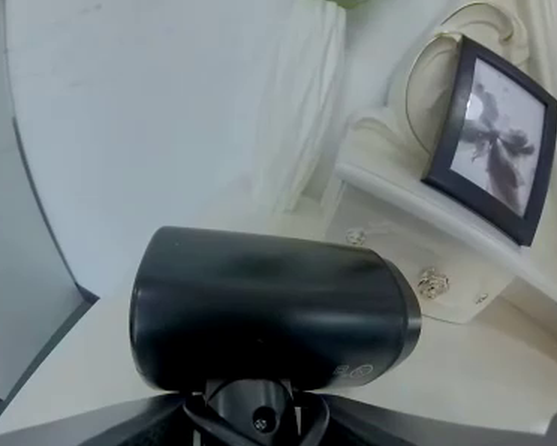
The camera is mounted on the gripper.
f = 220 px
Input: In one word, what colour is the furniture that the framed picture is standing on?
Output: White
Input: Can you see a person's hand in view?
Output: No, no hand visible
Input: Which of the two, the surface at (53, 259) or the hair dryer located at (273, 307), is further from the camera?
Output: surface at (53, 259)
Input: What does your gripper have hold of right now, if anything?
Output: A black cylindrical object, likely a hair dryer
